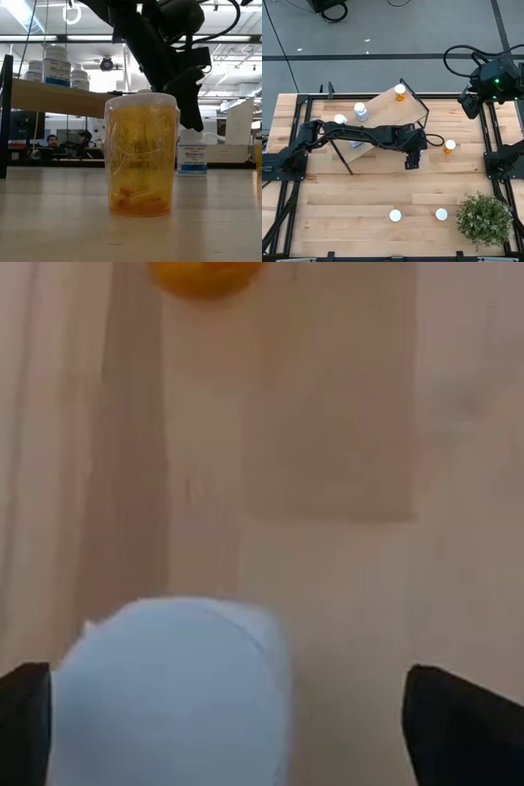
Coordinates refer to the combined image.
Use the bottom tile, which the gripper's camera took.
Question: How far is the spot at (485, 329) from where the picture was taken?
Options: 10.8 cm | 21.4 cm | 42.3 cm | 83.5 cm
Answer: 21.4 cm

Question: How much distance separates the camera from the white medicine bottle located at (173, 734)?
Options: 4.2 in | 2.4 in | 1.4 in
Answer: 4.2 in

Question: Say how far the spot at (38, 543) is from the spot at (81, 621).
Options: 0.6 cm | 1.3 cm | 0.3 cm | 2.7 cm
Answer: 2.7 cm

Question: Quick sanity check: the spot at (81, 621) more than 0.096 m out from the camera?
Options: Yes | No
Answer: Yes

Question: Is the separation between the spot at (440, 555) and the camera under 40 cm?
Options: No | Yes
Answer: Yes

